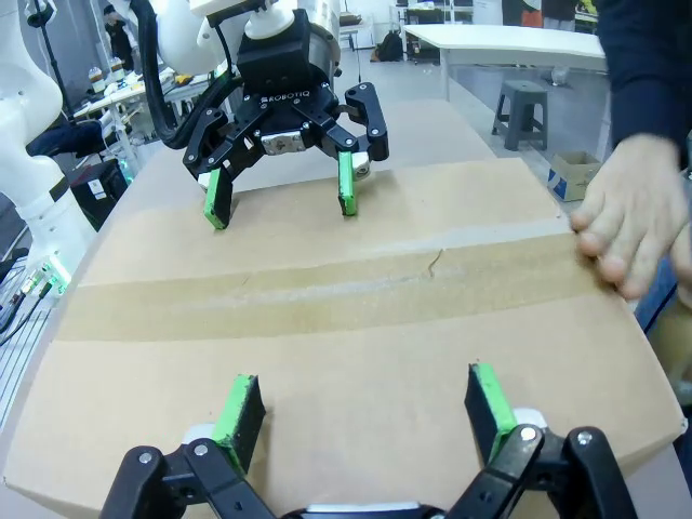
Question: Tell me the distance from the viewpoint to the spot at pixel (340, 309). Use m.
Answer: 0.201 m.

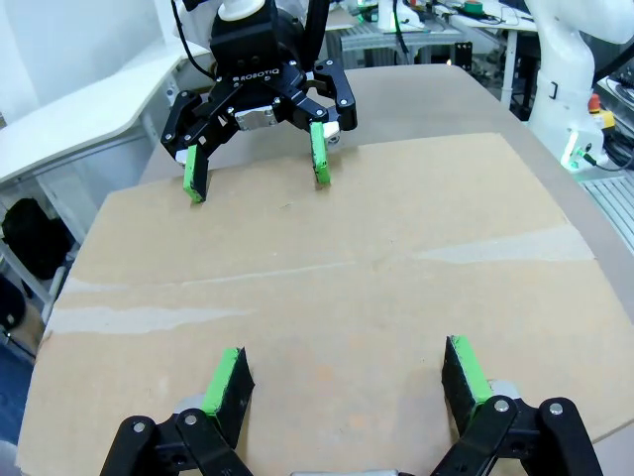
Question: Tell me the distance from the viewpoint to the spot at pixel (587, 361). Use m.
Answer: 0.128 m.

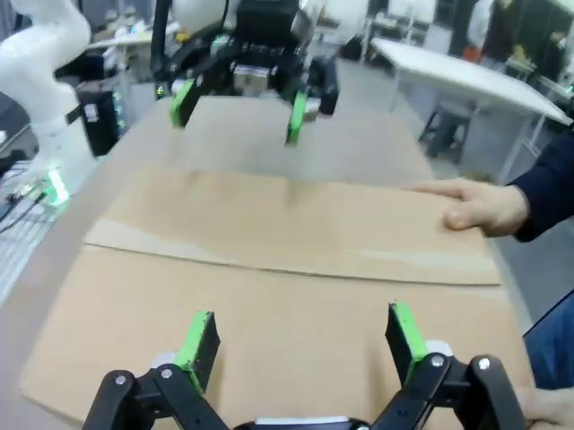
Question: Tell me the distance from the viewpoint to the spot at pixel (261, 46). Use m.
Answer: 0.269 m.

